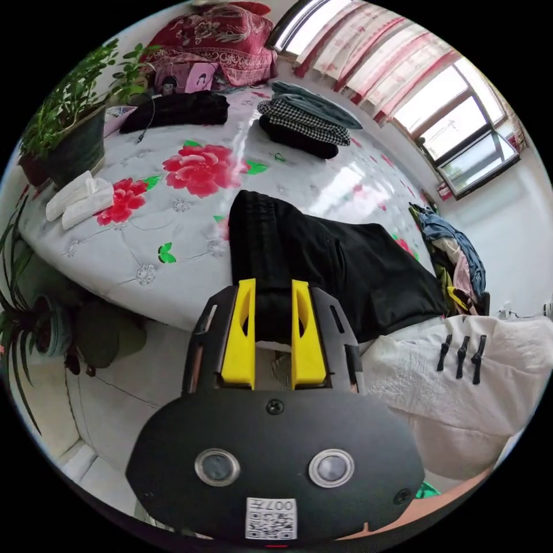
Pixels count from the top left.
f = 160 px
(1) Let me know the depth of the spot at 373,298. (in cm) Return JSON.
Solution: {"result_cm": 39.6}
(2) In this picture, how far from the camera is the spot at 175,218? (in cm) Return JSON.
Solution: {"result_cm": 28.0}
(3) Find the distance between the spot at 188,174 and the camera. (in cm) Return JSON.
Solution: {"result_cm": 32.0}
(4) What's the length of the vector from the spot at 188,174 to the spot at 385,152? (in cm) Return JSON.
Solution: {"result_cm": 245.3}
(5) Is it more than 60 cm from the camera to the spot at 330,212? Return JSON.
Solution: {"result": false}
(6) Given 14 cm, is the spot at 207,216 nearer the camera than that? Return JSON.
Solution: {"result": false}
